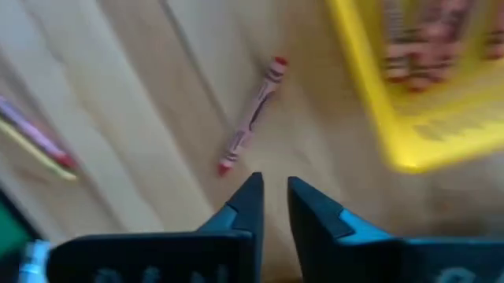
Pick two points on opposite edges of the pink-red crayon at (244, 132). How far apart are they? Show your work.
Physical size ≈ 9.4 cm
Edges: (221, 176), (283, 58)
Size in the image = √((283 − 221)² + (176 − 58)²) = 133 px
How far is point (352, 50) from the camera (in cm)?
9.4
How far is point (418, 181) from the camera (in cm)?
16.8
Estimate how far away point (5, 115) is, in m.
0.20
